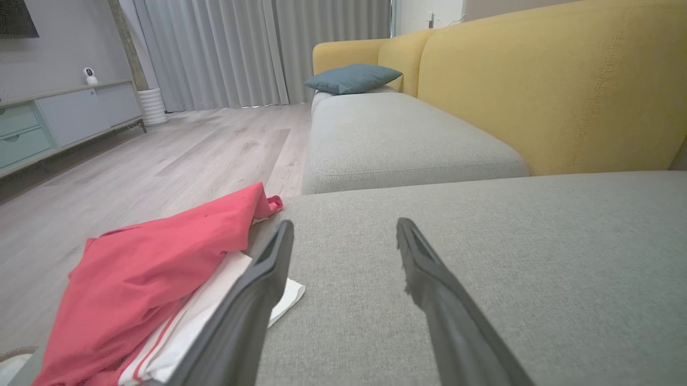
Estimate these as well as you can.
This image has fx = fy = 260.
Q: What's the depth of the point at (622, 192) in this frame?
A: about 375mm
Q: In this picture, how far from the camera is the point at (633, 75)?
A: about 475mm
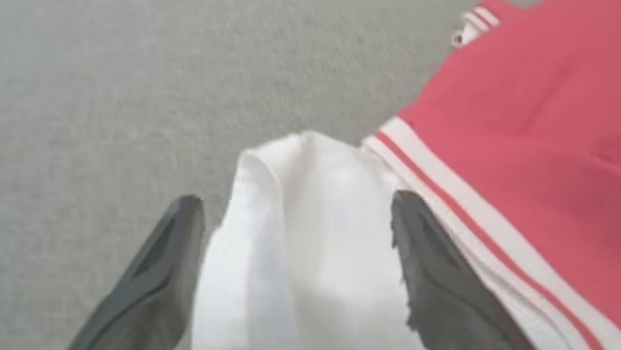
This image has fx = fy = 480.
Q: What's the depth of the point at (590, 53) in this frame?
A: about 166mm
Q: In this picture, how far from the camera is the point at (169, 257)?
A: about 82mm
